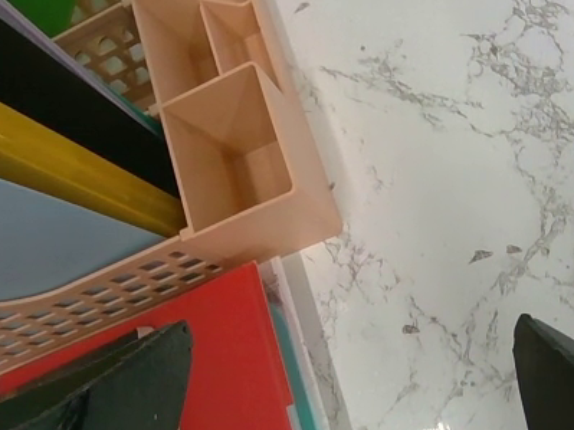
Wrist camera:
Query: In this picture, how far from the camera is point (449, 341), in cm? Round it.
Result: 33 centimeters.
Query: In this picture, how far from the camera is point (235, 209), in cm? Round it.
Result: 38 centimeters.
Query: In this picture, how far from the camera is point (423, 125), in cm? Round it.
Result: 37 centimeters.
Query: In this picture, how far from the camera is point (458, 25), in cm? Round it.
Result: 38 centimeters.
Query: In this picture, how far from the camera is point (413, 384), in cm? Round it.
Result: 33 centimeters.
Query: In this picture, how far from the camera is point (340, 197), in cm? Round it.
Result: 38 centimeters.
